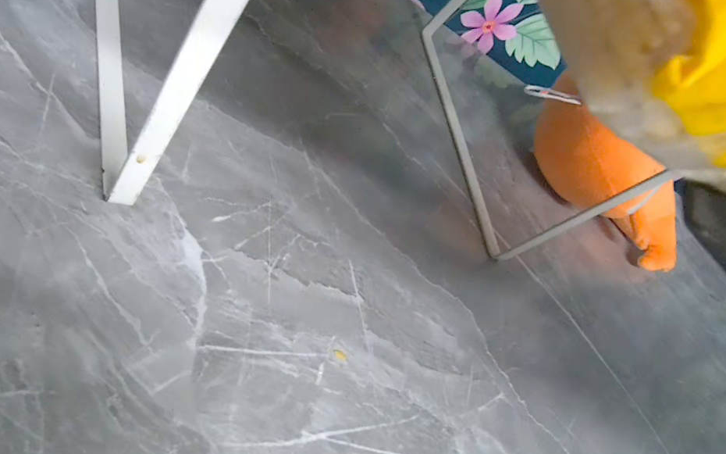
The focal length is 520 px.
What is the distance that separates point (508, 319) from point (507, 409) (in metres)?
0.07

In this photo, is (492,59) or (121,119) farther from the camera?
(492,59)

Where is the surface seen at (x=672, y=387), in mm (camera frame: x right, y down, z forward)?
(261, 134, 516)

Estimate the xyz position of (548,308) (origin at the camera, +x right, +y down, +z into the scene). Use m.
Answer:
(0.133, 0.060, 0.430)

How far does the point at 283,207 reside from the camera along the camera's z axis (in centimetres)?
28.3

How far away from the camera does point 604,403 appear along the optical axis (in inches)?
16.65

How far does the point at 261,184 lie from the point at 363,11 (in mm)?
220

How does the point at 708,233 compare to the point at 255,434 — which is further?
the point at 255,434

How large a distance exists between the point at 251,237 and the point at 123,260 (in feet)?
0.23

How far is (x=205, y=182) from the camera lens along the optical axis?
0.25 m

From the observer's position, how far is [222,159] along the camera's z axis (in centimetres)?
26.9

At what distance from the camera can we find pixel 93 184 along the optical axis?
210mm

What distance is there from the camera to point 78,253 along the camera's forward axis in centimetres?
19.2

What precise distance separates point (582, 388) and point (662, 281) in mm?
252

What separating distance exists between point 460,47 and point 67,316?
1.472 feet

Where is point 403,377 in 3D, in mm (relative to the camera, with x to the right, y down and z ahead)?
(19, 77, 289)

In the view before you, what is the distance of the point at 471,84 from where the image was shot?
516mm

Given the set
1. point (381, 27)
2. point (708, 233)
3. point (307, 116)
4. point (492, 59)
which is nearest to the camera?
point (708, 233)

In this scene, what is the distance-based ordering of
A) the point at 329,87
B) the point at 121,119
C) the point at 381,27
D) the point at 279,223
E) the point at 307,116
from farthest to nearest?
the point at 381,27
the point at 329,87
the point at 307,116
the point at 279,223
the point at 121,119

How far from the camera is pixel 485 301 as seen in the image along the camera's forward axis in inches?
14.80

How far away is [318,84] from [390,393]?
19.2 cm

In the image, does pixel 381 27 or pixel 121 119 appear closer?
pixel 121 119

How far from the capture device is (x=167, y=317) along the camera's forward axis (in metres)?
0.21
